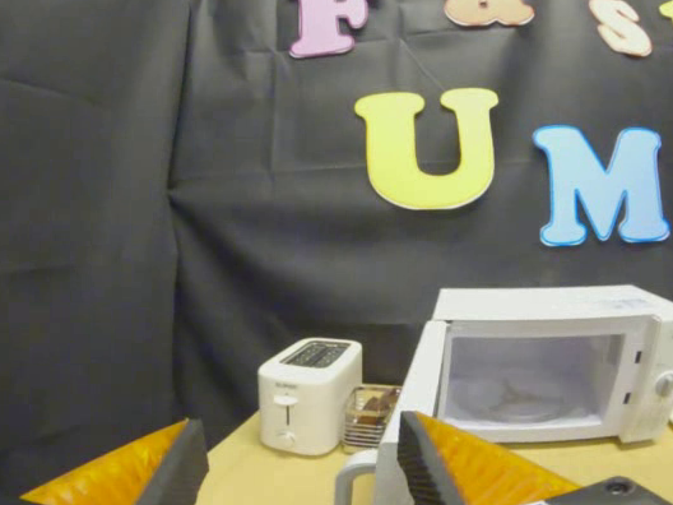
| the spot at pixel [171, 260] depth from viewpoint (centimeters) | 100.2 |
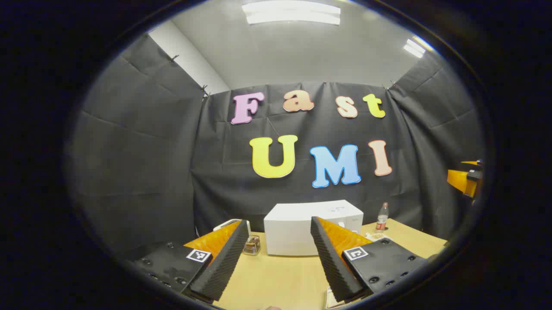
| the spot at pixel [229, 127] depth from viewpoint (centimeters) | 111.5 |
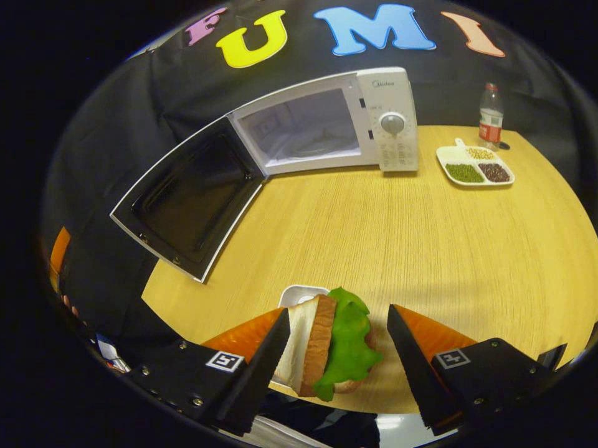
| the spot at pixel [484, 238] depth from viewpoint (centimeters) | 19.9 |
